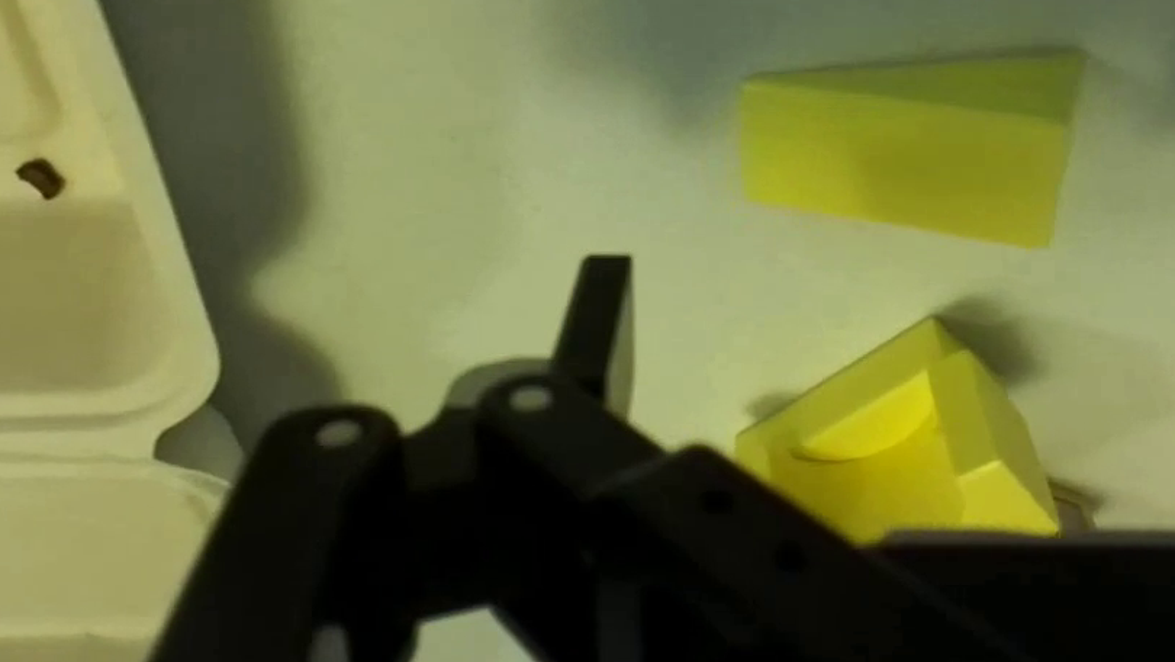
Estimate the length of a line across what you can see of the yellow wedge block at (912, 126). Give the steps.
Real size ~ 6.0 cm
Endpoints: (742, 98), (1068, 152)
Size in pixels = sqrt((1068 - 742)**2 + (152 - 98)**2) = 330 px
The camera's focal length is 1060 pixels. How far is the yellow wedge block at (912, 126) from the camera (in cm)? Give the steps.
Distance = focal length * real size / size in pixels = 1060 * 6.0 / 330 = 19.3 cm
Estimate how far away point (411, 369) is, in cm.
24.6
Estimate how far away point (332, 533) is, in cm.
9.2
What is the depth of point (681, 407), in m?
0.258
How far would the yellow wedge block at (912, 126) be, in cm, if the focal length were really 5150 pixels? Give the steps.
Distance = focal length * real size / size in pixels = 5150 * 6.0 / 330 = 93.6 cm
